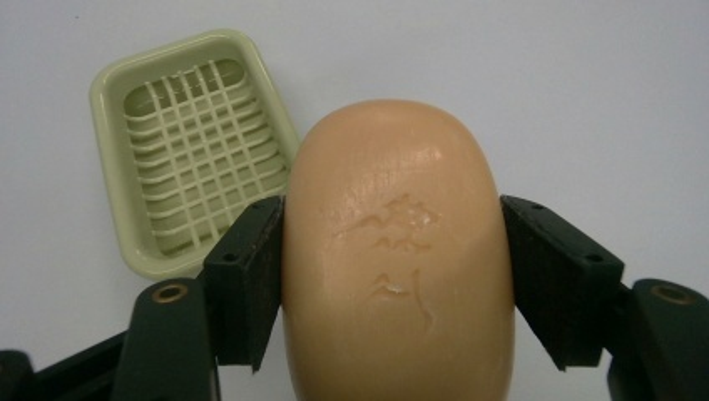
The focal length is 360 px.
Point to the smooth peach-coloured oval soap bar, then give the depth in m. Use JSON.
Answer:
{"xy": [400, 251], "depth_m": 0.076}

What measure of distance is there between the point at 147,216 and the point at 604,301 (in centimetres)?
17.1

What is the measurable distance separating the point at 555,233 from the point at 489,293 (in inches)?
0.75

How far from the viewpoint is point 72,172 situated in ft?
0.642

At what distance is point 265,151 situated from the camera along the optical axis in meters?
0.183

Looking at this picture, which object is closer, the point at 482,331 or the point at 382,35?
the point at 482,331

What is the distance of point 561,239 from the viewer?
74 millimetres

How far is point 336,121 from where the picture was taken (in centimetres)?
9.1

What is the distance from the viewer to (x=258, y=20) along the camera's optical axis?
0.237 m

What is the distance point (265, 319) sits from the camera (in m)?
0.077

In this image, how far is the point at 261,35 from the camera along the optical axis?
0.232 m

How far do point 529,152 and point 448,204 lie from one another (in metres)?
0.142

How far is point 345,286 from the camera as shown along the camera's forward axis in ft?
0.243

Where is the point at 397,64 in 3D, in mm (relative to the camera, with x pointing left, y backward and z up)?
(-26, -223, 84)

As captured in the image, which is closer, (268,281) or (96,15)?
(268,281)

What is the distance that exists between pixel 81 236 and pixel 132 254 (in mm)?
60

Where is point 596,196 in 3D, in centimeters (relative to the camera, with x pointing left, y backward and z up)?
(-12.6, -18.7, 0.2)

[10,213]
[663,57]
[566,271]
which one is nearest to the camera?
[566,271]
